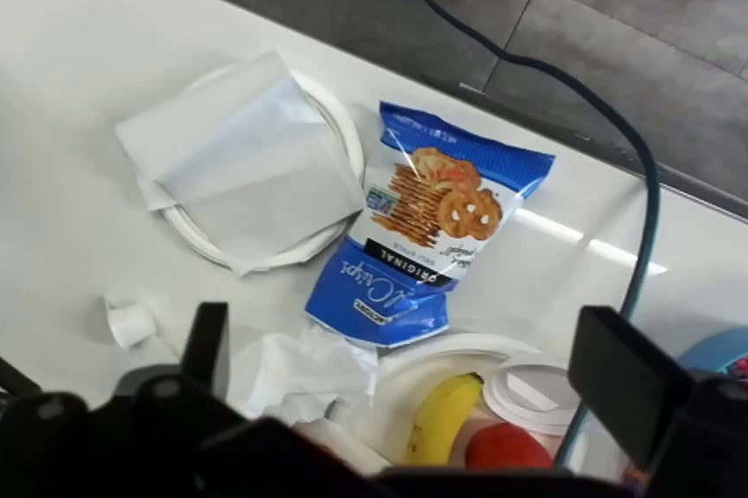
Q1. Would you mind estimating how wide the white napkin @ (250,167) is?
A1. Approximately 13.3 centimeters.

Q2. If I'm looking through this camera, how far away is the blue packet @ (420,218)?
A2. Approximately 44.4 centimeters.

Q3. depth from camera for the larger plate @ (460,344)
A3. Approximately 50.7 centimeters.

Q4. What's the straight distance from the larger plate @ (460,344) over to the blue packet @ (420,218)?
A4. Approximately 12.3 centimeters.

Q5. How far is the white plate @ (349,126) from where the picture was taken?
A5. Approximately 45.8 centimeters.

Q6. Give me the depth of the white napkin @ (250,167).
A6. Approximately 45.8 centimeters.

